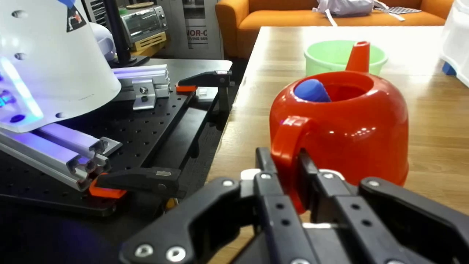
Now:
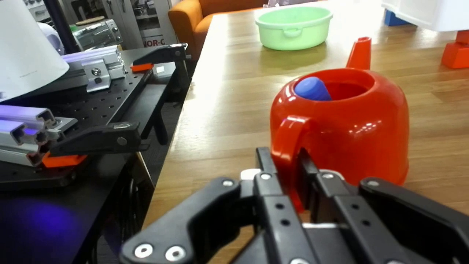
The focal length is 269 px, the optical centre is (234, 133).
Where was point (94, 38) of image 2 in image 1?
[141, 22]
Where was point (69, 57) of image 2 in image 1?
[121, 72]
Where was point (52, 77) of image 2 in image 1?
[106, 100]
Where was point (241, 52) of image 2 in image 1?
[284, 81]
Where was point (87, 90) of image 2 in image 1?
[133, 107]
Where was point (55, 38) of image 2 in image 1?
[109, 41]
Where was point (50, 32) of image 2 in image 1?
[105, 36]
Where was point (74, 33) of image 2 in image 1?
[125, 18]
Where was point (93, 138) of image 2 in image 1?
[137, 179]
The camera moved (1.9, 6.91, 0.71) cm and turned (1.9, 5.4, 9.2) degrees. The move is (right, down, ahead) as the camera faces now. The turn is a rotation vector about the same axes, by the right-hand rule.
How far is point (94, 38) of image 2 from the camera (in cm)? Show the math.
In image 1: (141, 22)
Lens distortion: small
Without the rotation = (141, 22) rotated by (-1.9, -5.4, -9.2) degrees = (96, 47)
Shift in y = 47 - 38 = 9 px, too small to triangulate
Depth by eye ~ 189.2 cm
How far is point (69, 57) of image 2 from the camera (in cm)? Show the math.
In image 1: (121, 72)
Lens distortion: small
Without the rotation = (121, 72) rotated by (-1.9, -5.4, -9.2) degrees = (83, 100)
Shift in y = 100 - 57 = 43 px
Pixels from centre = 100 - 133 = -33 px
Depth = (focal length * move down - pixels from centre * move ahead) / shift = (269 * 6.91 - (-33) * 0.71) / 43 = (1858.79 - (-23.43)) / 43 = 1882.22 / 43 = 43.8 cm
